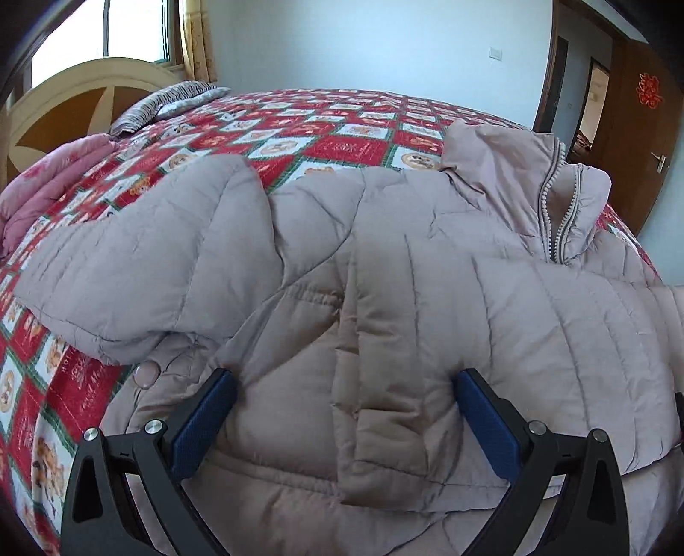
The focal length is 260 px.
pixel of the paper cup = Not in this picture
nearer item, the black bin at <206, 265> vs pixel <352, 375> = Not found
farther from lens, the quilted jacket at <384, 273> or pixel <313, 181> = pixel <313, 181>
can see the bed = Yes
